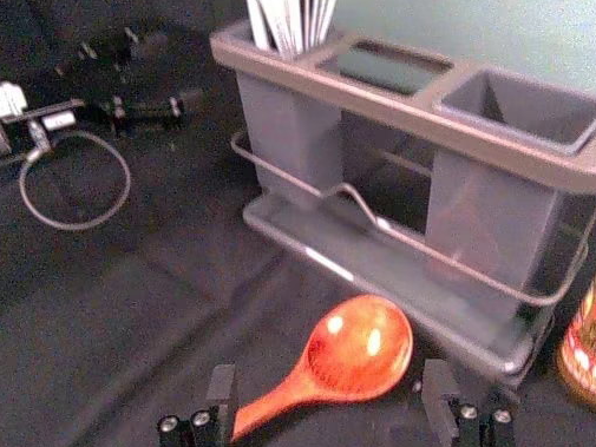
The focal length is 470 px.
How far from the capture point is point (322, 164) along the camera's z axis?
0.329 metres

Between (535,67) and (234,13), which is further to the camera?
(234,13)

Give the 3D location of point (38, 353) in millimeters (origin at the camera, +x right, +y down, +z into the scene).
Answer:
(-185, 93, 333)

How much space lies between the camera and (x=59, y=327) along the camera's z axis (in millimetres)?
347

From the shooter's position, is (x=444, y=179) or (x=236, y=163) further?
(x=236, y=163)

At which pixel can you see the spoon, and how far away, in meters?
(358, 353), 0.292 meters

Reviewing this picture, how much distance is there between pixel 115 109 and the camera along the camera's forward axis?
35.3 centimetres

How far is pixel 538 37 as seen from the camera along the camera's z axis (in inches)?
27.15

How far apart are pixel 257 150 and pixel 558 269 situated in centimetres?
23.9

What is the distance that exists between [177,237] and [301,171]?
5.50 inches

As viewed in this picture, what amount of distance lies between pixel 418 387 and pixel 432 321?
1.62 inches

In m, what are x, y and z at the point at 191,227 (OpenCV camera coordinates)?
(-0.092, 0.003, 0.404)

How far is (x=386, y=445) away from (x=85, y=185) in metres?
0.365

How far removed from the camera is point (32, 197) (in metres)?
0.458

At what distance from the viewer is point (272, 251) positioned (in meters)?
0.375

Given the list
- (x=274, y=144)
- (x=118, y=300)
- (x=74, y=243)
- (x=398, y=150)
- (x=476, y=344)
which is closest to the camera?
(x=476, y=344)

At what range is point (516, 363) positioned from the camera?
271 mm

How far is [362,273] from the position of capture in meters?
0.344
